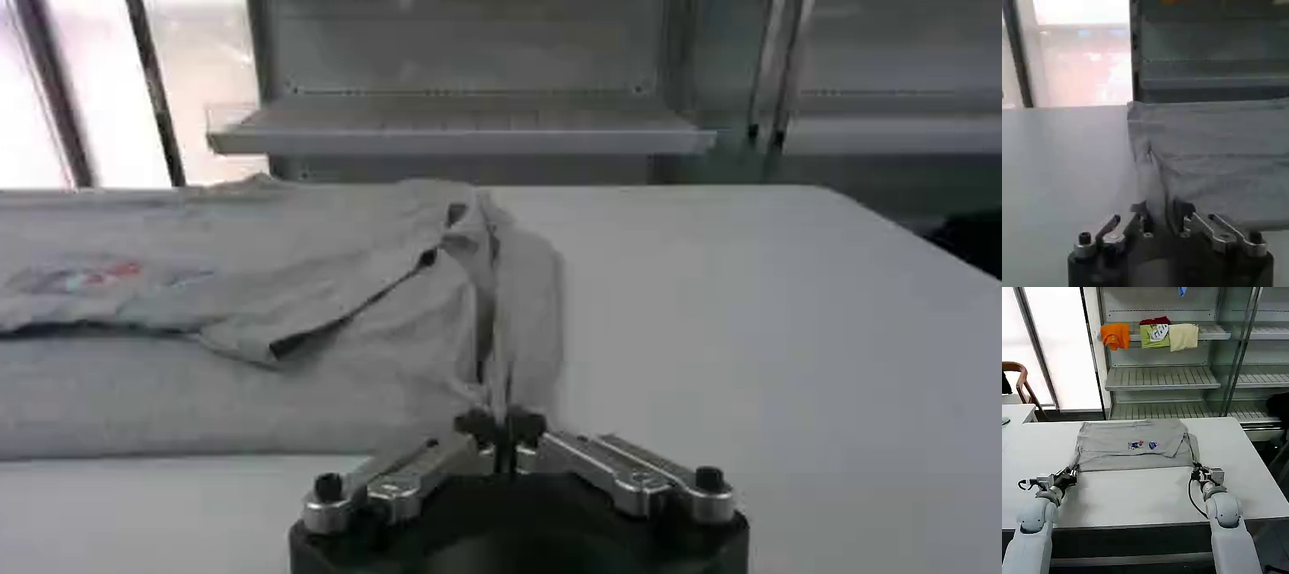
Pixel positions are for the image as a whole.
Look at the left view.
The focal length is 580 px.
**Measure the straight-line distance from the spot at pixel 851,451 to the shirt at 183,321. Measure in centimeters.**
30.3 centimeters

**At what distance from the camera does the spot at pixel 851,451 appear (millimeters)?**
220 millimeters

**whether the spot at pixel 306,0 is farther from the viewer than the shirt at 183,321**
yes

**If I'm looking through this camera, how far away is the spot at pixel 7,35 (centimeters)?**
152.3 centimeters

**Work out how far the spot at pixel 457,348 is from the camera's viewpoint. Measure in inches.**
10.2 inches

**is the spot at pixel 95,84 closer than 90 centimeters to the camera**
no

